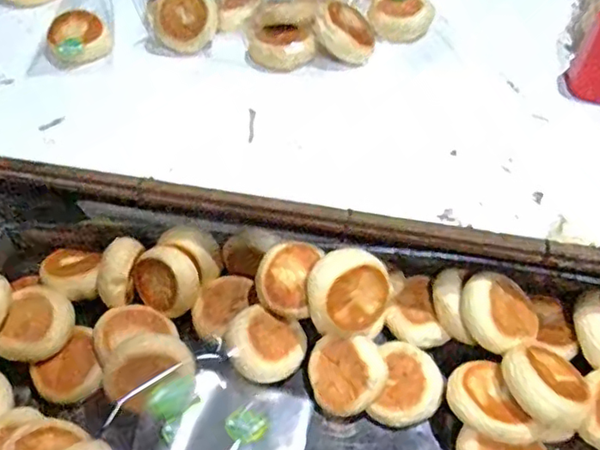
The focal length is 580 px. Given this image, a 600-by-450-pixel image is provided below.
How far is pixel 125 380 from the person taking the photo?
0.664 m

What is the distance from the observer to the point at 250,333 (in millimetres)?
689

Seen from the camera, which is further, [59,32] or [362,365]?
[59,32]

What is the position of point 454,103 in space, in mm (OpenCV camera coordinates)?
(219, -173, 821)

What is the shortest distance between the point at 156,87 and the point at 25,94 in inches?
8.01

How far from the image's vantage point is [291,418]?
679 millimetres

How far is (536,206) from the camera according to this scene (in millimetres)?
689

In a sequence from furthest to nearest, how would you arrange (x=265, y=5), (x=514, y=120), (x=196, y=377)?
(x=265, y=5) → (x=514, y=120) → (x=196, y=377)

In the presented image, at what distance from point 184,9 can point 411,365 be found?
632 mm

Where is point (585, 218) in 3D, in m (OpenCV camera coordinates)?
(0.334, -0.008, 0.677)

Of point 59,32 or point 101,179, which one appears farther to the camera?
point 59,32

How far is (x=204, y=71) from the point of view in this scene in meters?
0.902

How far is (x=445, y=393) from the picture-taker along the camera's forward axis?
66.5 centimetres

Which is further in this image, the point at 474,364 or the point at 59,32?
the point at 59,32

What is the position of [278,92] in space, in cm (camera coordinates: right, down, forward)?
(-3.1, -19.4, 84.5)

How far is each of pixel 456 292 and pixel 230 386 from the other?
0.296 metres

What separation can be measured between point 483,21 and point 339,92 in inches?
11.46

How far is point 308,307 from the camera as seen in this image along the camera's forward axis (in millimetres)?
687

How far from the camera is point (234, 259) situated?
76.8cm

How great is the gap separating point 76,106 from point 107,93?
0.166ft

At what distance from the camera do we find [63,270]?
799 mm

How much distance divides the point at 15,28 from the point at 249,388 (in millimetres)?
755

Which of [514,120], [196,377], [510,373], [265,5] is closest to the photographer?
[510,373]
